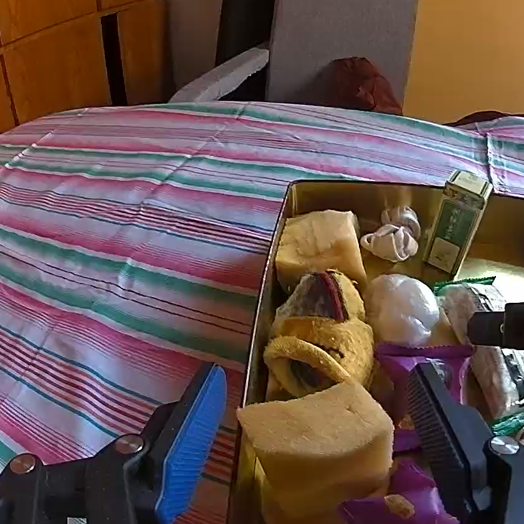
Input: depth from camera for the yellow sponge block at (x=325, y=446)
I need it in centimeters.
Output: 13.0
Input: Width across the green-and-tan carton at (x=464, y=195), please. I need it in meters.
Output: 0.029
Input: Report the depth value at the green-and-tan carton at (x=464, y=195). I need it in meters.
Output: 0.240
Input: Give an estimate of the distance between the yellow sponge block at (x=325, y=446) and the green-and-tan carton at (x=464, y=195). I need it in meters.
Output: 0.185
